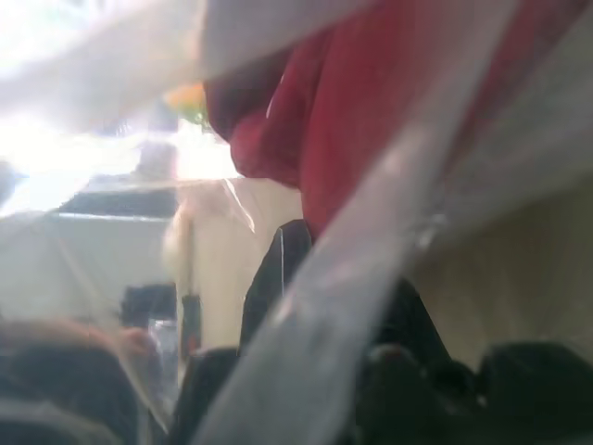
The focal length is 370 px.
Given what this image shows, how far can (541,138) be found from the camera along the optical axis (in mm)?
135

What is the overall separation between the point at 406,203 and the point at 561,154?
5.7 cm

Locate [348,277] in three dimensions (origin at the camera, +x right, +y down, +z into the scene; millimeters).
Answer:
(15, 15, 99)

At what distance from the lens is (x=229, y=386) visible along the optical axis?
0.067 metres

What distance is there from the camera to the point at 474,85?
125mm

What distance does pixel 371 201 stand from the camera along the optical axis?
136 millimetres

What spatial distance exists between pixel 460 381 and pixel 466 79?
10.5 cm

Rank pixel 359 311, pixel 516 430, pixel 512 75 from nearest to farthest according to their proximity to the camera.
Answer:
pixel 516 430 < pixel 359 311 < pixel 512 75

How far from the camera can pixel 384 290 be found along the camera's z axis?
10.8cm

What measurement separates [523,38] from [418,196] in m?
0.062

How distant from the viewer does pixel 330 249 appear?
103 millimetres

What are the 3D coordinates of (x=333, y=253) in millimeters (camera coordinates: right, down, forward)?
(11, 9, 102)

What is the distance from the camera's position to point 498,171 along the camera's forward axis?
143 millimetres

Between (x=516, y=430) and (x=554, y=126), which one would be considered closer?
(x=516, y=430)

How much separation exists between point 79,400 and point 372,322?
9.0 cm

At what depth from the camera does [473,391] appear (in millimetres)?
61

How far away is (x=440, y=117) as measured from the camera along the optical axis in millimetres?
131

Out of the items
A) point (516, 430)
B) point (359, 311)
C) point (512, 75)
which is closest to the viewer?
point (516, 430)

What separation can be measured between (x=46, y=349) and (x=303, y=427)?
0.134 metres

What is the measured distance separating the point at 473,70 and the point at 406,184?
0.045 m

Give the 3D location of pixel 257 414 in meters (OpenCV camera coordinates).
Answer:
(-0.006, 0.033, 0.062)

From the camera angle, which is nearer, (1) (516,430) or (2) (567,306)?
(1) (516,430)

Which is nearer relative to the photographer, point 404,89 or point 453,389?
point 453,389
